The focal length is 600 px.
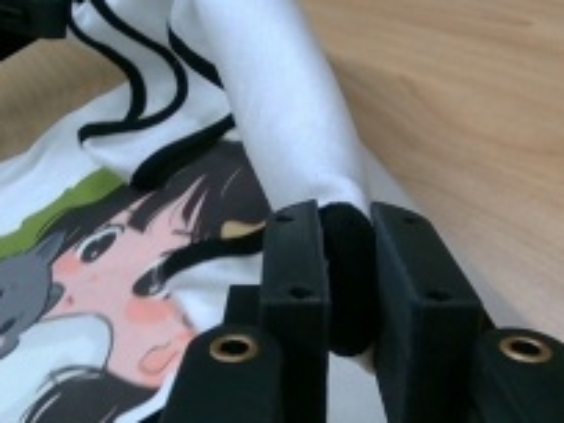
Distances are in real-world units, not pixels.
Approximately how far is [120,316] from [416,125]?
0.141 m

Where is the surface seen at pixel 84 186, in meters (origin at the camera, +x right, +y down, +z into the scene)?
(-0.102, -0.013, 0.312)

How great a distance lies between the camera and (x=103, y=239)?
10.58 inches

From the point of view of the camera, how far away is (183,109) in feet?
1.050

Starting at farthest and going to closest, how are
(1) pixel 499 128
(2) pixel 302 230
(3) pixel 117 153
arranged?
(3) pixel 117 153 > (1) pixel 499 128 > (2) pixel 302 230

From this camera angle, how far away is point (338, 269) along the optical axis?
93 millimetres

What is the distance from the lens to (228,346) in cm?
6.9

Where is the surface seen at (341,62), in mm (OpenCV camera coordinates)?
(31, -78, 314)

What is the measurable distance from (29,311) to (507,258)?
0.189 meters

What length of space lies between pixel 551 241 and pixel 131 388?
0.142 metres

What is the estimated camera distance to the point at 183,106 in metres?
0.322

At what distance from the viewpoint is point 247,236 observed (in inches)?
9.14

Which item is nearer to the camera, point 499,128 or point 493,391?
point 493,391

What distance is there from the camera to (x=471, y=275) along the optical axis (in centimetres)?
18.5

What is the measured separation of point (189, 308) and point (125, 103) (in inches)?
7.39

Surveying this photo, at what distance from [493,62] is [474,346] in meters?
0.222

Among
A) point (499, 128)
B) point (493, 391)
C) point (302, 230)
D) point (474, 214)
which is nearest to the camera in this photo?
point (493, 391)

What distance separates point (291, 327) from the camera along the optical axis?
7.0 centimetres

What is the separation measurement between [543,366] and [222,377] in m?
0.034

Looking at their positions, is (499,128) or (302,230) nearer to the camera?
(302,230)

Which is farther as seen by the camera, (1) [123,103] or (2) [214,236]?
(1) [123,103]

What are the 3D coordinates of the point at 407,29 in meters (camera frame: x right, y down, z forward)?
(0.066, -0.095, 0.313)

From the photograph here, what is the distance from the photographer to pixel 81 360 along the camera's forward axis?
0.712ft
